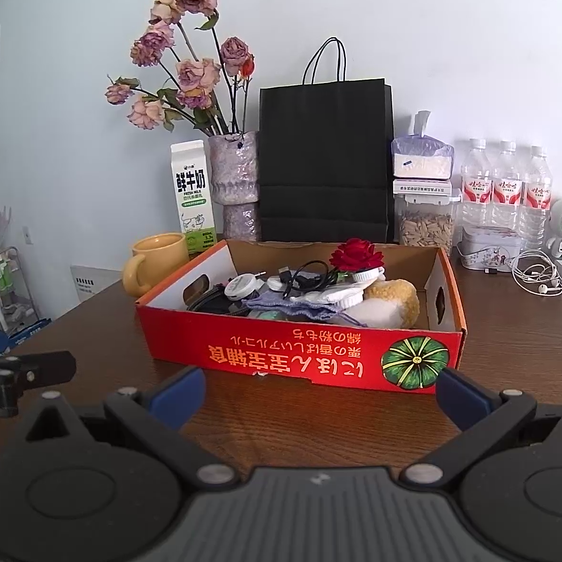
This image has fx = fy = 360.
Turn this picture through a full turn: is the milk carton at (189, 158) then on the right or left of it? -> Left.
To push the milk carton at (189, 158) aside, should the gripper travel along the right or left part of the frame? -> Left.
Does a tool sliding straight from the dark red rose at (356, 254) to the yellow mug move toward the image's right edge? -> No.
